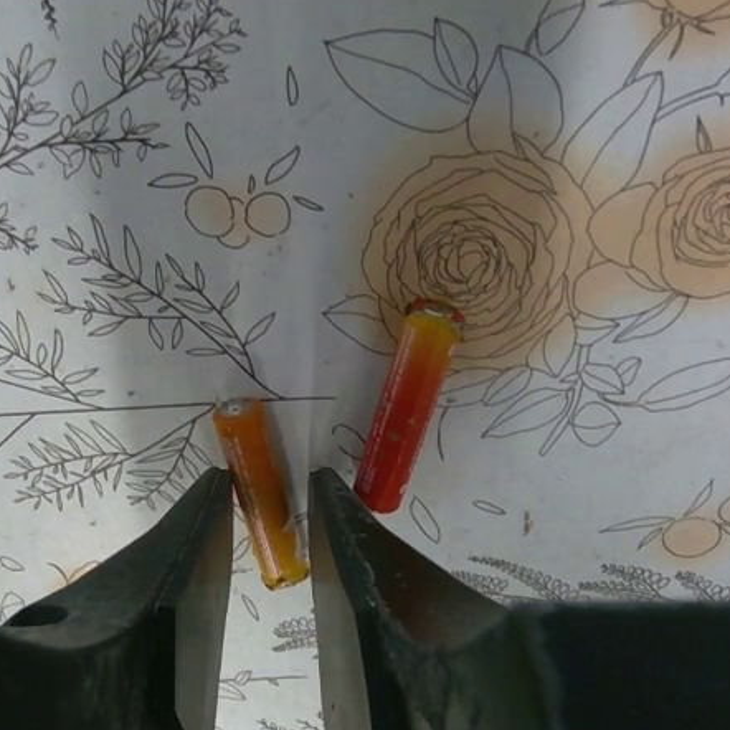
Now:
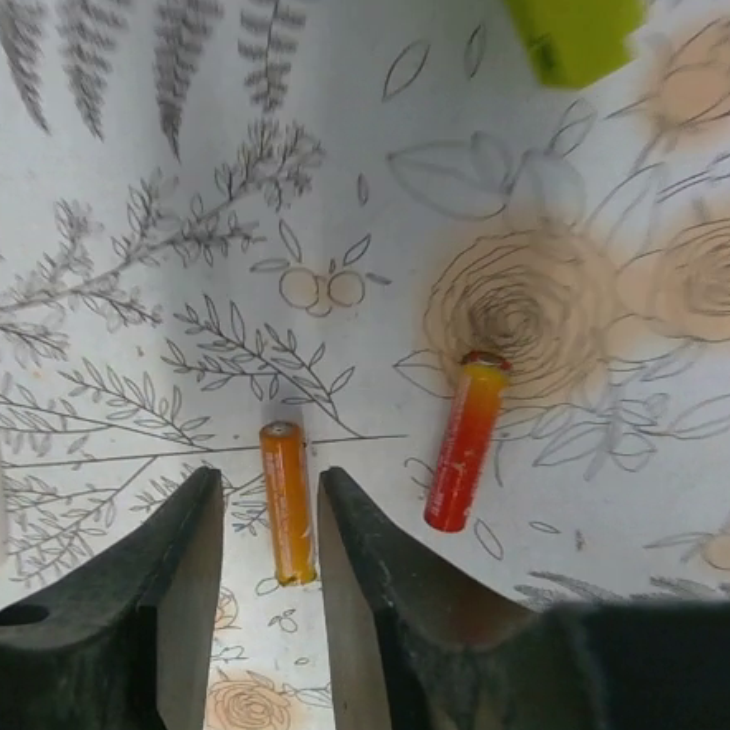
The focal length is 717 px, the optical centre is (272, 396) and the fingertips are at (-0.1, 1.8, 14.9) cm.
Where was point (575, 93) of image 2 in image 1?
out of view
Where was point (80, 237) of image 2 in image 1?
out of view
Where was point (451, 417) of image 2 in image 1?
[390, 377]
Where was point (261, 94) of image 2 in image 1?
out of view
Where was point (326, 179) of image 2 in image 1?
[245, 70]
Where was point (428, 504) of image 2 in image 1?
[358, 479]
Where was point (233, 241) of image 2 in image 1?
[127, 147]
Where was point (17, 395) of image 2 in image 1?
out of view
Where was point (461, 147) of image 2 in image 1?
[418, 36]
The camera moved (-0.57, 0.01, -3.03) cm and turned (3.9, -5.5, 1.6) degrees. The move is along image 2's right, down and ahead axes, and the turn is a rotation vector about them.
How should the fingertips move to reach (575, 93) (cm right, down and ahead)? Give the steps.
Same point in image 1: out of view, so can't triangulate
Depth by eye ≈ 13.7 cm
Right of the camera ≈ 5.9 cm
Down from the camera ≈ -5.9 cm
Offset = (right, down, depth) − fingertips = (5.9, -5.9, 13.7) − (-0.1, 1.8, 14.9) = (6.0, -7.7, -1.2) cm
Would closing now pinch that exact spot? no
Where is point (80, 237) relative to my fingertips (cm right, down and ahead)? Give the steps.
Same point in image 1: out of view, so can't triangulate
Depth by eye ≈ 16.7 cm
Right of the camera = (x − centre x) × depth / focal length = (80 − 272) × 16.7 / 717 = -4.5 cm
Down from the camera = (y − centre y) × depth / focal length = (237 − 396) × 16.7 / 717 = -3.7 cm
Offset = (right, down, depth) − fingertips = (-4.5, -3.7, 16.7) − (-0.1, 1.8, 14.9) = (-4.4, -5.5, 1.8) cm
Would closing now pinch that exact spot? no
